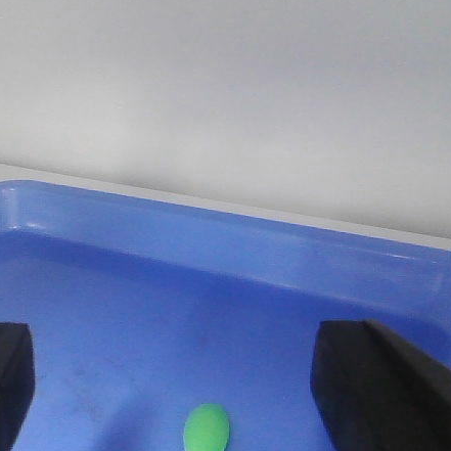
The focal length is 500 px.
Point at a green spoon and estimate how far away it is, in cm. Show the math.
Location: (208, 423)
Edge pixels: (184, 444), (226, 444)
Apparent span = 226 - 184 = 42 px
True span ≈ 1.6 cm
Distance = focal length · true span / apparent span = 500 · 1.6 / 42 = 19.0 cm
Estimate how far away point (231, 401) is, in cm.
21.2
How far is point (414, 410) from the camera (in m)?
0.080
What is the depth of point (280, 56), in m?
0.340
